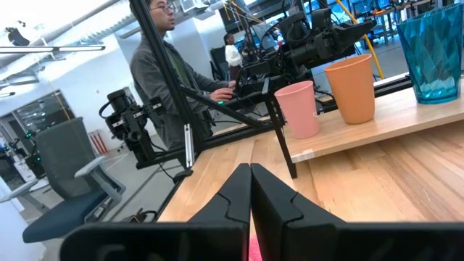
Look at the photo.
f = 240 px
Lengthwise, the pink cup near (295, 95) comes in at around 125 millimetres.
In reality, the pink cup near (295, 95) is 65 millimetres wide.
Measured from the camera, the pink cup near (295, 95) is 465 millimetres away.
